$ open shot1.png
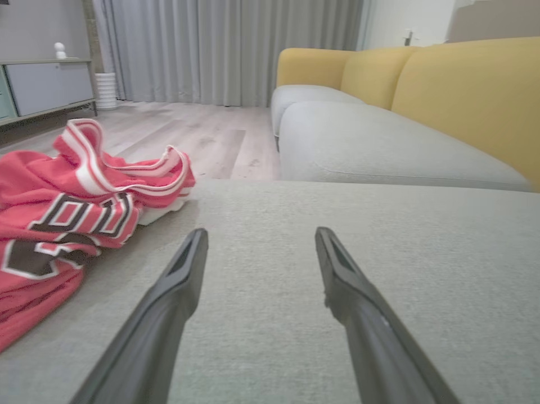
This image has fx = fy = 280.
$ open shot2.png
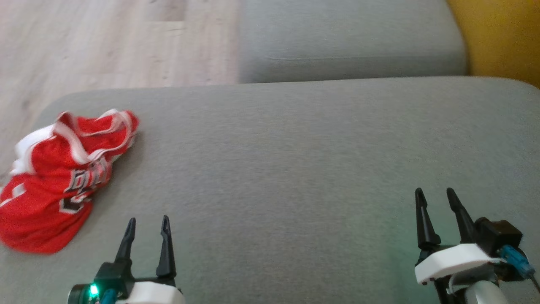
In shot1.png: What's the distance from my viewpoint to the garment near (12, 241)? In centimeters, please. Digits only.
17.2
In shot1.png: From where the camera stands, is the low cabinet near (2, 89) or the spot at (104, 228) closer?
spot at (104, 228)
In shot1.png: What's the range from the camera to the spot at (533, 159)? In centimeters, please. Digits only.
70.6
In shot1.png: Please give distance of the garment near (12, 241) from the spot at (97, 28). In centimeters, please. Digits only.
370.6
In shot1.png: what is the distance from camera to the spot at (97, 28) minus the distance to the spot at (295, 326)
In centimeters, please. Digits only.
269.1
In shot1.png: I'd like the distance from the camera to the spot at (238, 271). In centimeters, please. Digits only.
23.6
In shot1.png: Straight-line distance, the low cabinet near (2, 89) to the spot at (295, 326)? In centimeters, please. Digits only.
226.3
